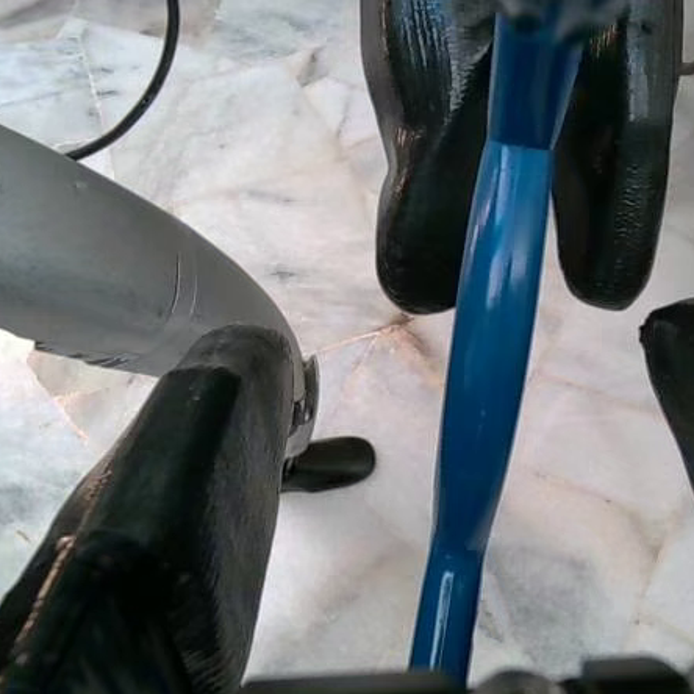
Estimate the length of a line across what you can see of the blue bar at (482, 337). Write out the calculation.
Physical size: about 1.0 cm
Opposite edges: (454, 333), (530, 344)
Apparent size = sqrt((530 - 454)^2 + (344 - 333)^2) = 77 px
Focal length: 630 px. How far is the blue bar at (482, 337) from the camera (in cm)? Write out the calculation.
Distance from the camera = focal length * physical size / apparent size = 630 * 1.0 / 77 = 8.2 cm
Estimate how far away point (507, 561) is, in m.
0.809
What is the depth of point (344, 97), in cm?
116.9
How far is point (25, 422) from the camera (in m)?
0.917
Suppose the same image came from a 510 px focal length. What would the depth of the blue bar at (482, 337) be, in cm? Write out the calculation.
Distance from the camera = focal length * physical size / apparent size = 510 * 1.0 / 77 = 6.6 cm
